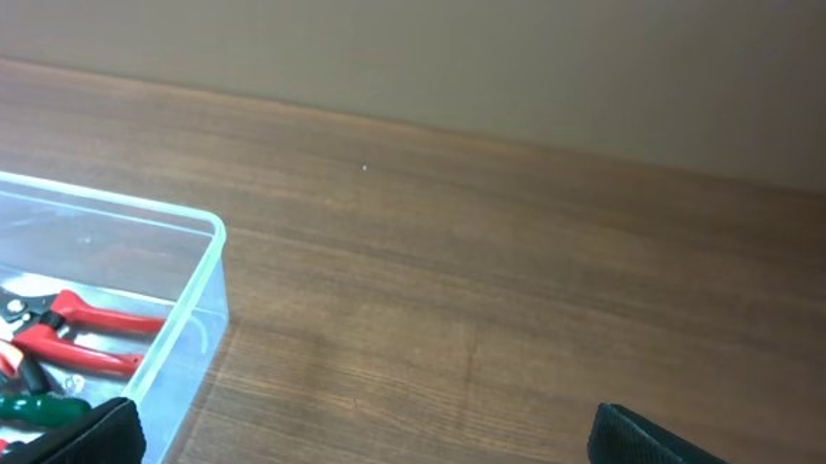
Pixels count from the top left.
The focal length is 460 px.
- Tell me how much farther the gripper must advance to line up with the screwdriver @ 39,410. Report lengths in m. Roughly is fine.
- Something like 0.14 m.
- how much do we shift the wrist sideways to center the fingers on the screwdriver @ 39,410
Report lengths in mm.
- From here, 201 mm to the left.
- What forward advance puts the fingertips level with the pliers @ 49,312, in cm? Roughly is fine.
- Around 22 cm forward.
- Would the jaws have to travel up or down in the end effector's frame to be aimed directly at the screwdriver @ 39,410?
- You'd move down.
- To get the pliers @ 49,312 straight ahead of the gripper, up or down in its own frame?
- Go down.
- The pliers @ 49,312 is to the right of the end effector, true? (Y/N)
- N.
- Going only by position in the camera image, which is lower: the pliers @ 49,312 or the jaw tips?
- The jaw tips are lower in the camera image.
